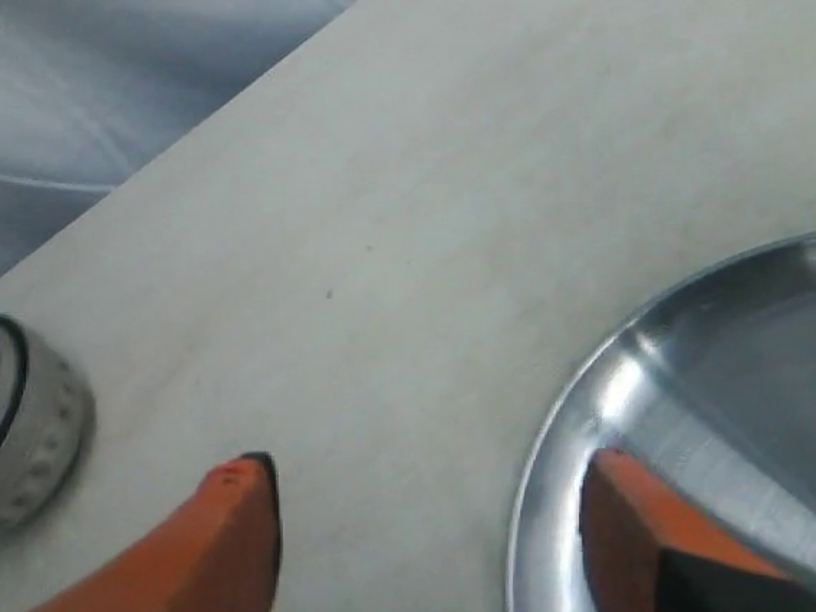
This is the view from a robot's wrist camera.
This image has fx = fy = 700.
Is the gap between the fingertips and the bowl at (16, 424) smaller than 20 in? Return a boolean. true
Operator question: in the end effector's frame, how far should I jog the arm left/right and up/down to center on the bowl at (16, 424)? left by 8.2 in, down by 4.3 in
